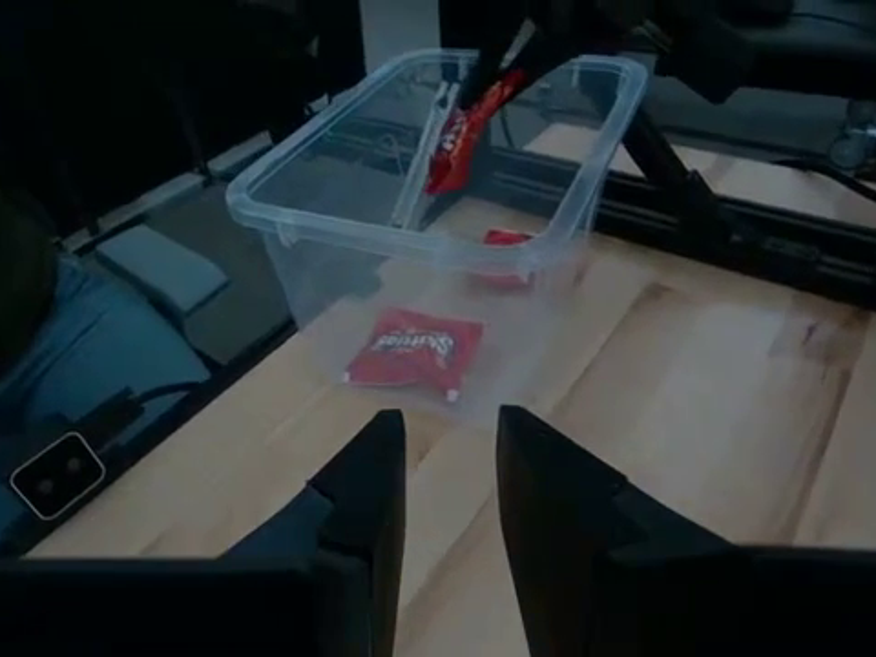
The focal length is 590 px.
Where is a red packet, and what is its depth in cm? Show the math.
Location: (420, 347)
Endpoints: (368, 344), (470, 363)
Size in pixels = √((470 − 368)² + (363 − 344)²) = 104 px
Physical size ≈ 6.5 cm
Distance = focal length × physical size / size in pixels = 590 × 6.5 / 104 = 36.9 cm
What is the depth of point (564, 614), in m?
0.071
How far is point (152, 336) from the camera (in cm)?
78.2
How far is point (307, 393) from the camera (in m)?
0.416
